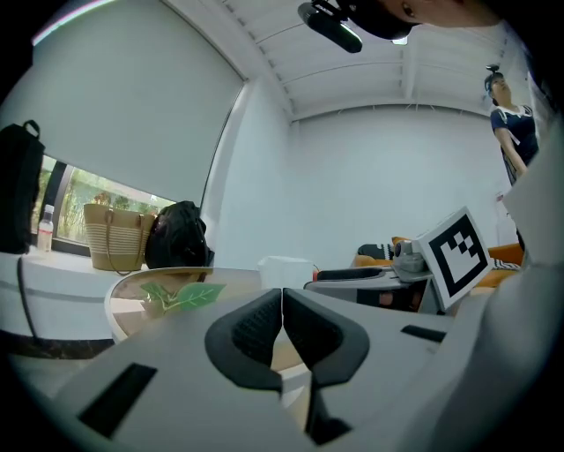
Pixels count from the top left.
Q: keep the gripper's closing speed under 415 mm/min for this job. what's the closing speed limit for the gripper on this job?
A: the limit is 415 mm/min.
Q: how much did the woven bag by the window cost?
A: can't tell from the photo
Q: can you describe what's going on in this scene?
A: a dark two-fingered gripper points out over a pale surface in a bright white room. there are bags and a bottle along the window side, and a black and white marker and some clutter on the right. a person stands in the background on the right, and part of someone's head shows at the top.
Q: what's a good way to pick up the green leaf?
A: pinch it gently by the stem
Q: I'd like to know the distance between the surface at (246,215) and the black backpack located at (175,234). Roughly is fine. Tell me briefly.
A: Looks like 588mm.
